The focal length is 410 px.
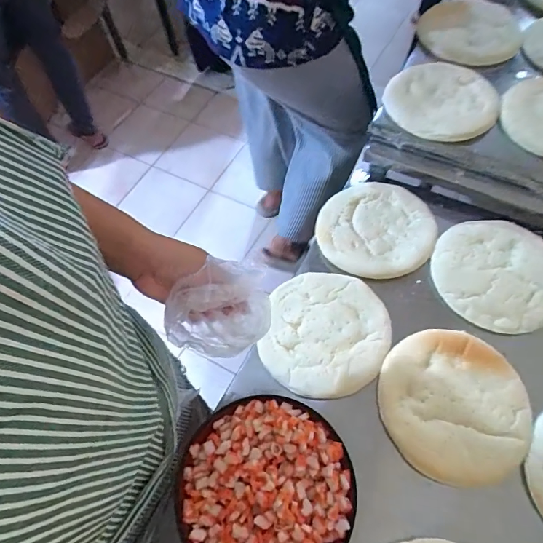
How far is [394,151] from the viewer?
774 mm

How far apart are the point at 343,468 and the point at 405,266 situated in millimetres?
324

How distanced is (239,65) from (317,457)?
2.517ft

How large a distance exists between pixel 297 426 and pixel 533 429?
327 millimetres

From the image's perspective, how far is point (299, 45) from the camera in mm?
826

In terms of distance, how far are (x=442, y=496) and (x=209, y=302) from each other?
23.41 inches

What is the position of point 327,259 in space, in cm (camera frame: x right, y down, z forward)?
(9.5, -2.1, 70.6)

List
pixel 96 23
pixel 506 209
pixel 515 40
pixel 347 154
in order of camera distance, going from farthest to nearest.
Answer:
pixel 96 23, pixel 347 154, pixel 515 40, pixel 506 209

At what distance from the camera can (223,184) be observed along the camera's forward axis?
171.3cm

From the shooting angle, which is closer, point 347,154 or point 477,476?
point 477,476

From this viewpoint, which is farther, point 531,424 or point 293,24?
point 293,24

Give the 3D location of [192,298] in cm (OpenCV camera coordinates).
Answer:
(-7.9, 2.7, 41.2)

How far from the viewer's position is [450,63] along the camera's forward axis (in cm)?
80.9

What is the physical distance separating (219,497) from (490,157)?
0.680m

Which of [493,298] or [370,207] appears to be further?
[370,207]

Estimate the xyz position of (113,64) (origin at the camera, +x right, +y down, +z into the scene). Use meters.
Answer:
(-0.833, -1.090, 2.170)

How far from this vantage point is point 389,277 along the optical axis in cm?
67.5

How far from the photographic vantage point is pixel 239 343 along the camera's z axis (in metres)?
0.444

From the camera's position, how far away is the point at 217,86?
2.011 metres

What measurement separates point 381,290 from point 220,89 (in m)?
1.681

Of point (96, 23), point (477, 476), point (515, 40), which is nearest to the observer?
point (477, 476)

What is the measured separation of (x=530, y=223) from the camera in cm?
72.1

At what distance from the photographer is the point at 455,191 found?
0.750 m
